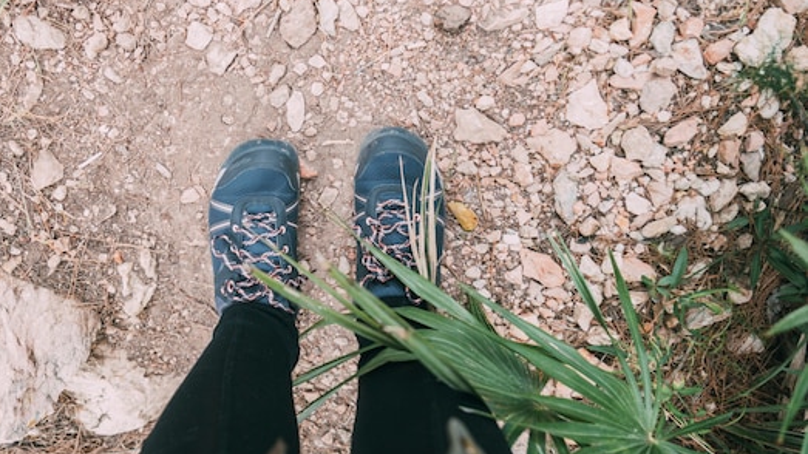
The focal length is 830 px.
From the pair of hiking boots near (274, 218), how far is the blue hiking boot near (391, 209) in cm? Leave out the unit. -> 13.6
dist the white rock near (14, 354) to pixel (217, 102) in cm? Leave out the unit. -> 36.9
distance from camera to the blue hiking boot near (391, 209) in cm? Leave out the unit. -> 95.6
Pixel (638, 198) is how far from the camera in cm? Leave out the unit. -> 89.9
